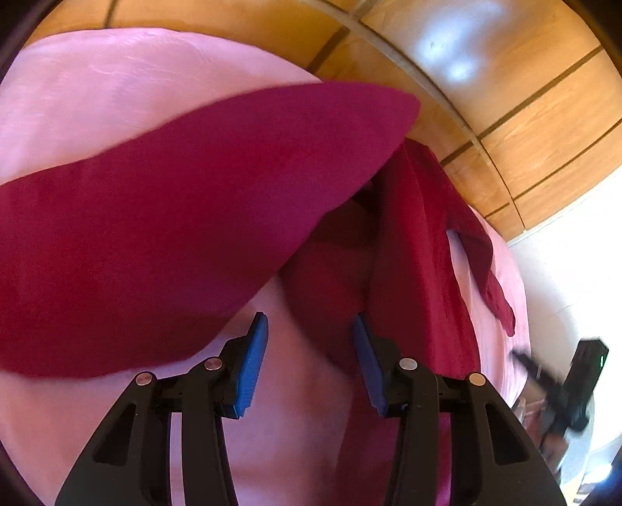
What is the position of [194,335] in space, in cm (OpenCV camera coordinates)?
(-5.3, 3.4, 9.6)

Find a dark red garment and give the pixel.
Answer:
(175, 218)

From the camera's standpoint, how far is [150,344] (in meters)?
0.082

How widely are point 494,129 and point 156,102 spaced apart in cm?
62.7

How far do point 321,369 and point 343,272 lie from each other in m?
0.061

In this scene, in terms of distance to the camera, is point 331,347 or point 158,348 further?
point 331,347

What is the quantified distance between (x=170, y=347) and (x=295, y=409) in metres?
0.070

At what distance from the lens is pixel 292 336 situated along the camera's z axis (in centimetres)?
12.8

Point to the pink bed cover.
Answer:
(96, 89)

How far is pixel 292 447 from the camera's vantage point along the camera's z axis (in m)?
0.098

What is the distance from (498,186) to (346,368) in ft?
2.472

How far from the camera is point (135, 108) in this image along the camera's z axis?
4.65 inches

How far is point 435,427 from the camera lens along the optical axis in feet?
0.151

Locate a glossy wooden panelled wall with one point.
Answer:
(505,98)

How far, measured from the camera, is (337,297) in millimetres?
137

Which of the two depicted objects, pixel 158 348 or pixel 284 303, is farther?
pixel 284 303

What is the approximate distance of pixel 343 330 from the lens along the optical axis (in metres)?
0.129

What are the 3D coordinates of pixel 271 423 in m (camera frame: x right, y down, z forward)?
(-0.020, 0.082, 0.099)

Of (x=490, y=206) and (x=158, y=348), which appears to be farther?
(x=490, y=206)

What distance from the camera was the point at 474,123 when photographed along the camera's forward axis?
37.3 cm
